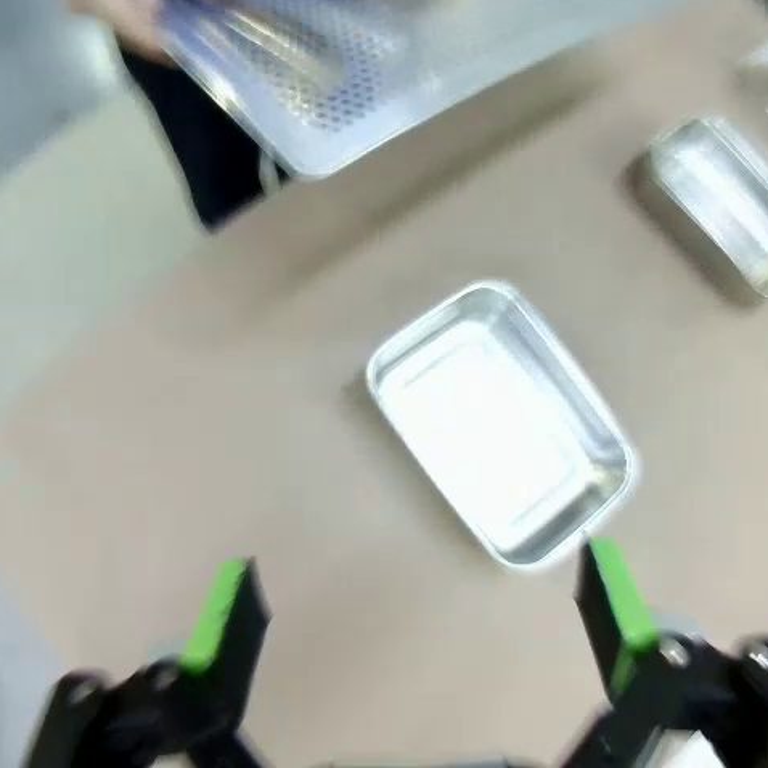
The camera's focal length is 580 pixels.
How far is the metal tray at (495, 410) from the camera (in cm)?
42.3
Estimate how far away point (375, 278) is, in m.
0.46
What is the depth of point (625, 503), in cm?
44.9
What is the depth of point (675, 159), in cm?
53.8
